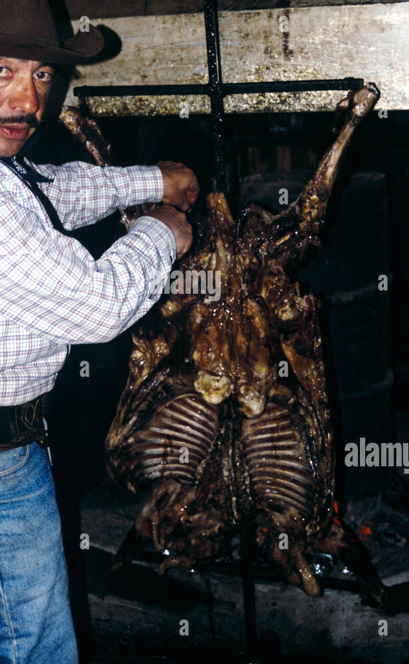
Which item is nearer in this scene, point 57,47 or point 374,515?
point 57,47

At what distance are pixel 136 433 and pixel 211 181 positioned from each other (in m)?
1.06

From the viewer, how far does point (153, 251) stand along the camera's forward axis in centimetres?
235

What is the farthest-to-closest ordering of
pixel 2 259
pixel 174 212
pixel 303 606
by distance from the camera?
pixel 303 606, pixel 174 212, pixel 2 259

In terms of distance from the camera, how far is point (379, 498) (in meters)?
4.07

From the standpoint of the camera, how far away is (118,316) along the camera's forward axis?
2.21 metres

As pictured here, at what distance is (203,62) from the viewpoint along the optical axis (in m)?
2.79

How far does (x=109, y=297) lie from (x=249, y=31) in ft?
4.07

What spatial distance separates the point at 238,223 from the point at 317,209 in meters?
0.30

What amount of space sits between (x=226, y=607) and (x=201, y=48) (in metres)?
2.65

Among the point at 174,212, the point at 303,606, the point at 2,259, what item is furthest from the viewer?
the point at 303,606

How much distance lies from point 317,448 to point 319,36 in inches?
61.0

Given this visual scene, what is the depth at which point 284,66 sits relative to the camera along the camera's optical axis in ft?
8.84

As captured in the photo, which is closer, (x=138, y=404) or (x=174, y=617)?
(x=138, y=404)

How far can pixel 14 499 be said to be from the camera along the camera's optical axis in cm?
240

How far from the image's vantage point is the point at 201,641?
3620mm

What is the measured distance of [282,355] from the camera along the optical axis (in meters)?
2.82

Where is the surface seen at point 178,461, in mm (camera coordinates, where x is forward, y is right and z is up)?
(2948, -106, -528)

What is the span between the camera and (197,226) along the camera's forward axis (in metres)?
2.78

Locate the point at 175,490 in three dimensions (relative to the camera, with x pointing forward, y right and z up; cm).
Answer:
(301, -12, -66)

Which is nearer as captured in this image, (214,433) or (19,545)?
(19,545)

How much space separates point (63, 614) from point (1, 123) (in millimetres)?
1696

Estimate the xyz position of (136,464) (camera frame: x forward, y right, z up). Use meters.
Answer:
(2.98, -0.28, -0.55)
